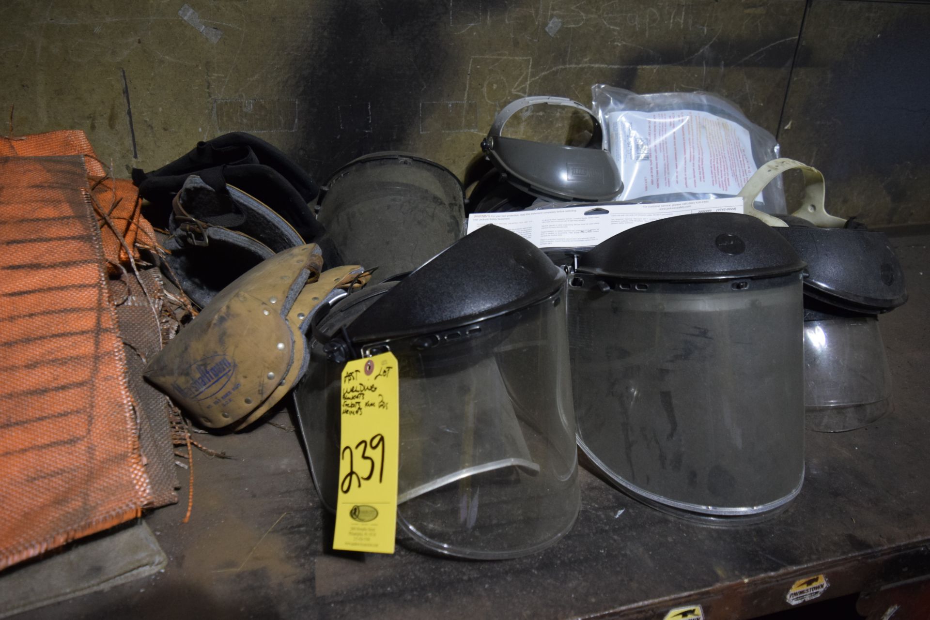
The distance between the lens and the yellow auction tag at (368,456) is 22.2 inches.
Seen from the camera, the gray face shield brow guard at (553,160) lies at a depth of 36.7 inches.
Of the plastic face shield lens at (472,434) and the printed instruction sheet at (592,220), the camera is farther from the printed instruction sheet.
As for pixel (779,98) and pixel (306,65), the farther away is pixel (779,98).
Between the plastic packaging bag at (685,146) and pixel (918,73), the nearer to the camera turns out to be the plastic packaging bag at (685,146).
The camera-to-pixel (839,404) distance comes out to 31.1 inches.
